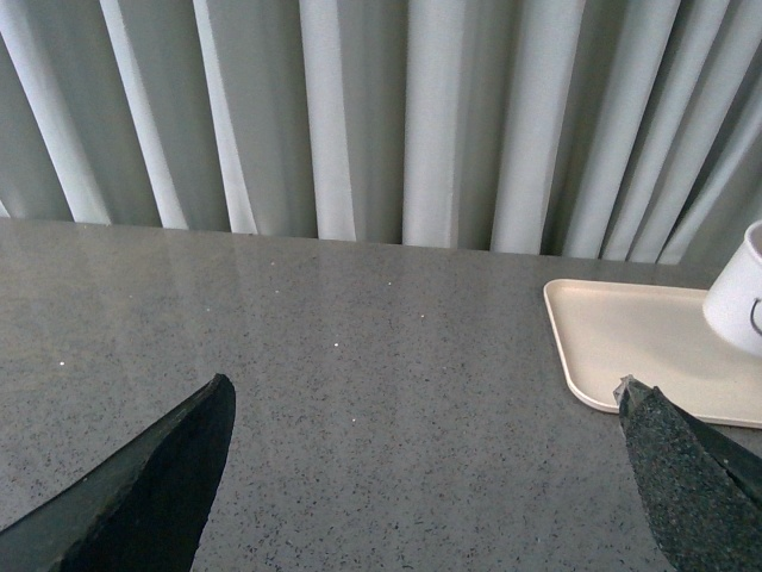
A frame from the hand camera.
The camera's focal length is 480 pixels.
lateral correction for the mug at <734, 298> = right
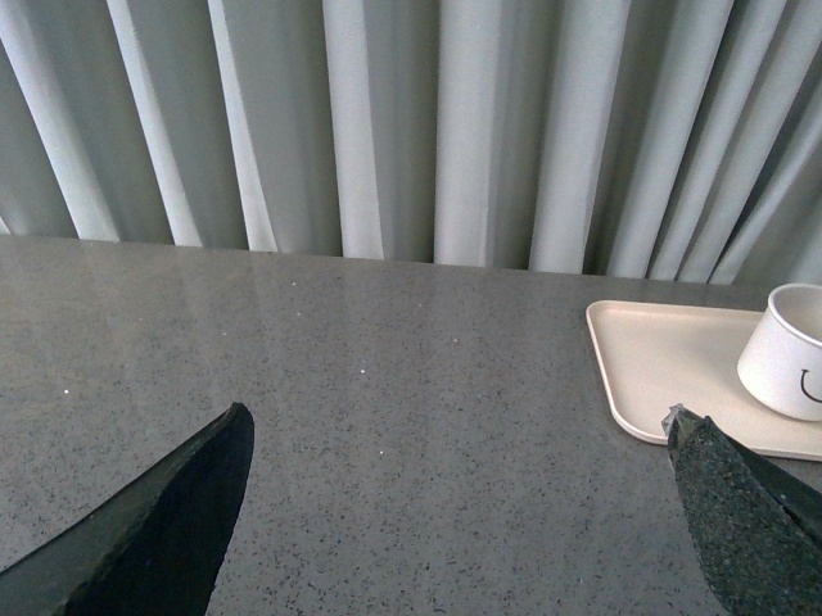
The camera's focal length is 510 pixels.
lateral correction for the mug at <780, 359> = right
